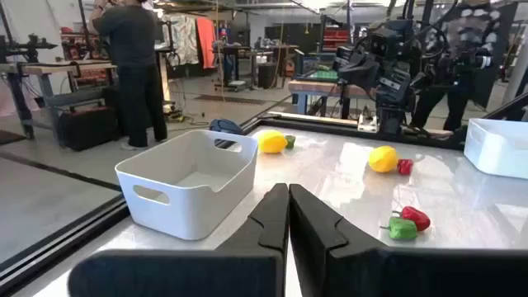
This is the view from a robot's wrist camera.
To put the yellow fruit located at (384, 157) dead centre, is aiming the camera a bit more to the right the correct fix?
Yes
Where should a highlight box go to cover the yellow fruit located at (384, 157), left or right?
Right
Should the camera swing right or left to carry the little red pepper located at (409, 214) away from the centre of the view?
Left
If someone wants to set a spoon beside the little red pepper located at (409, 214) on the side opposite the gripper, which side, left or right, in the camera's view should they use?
Right
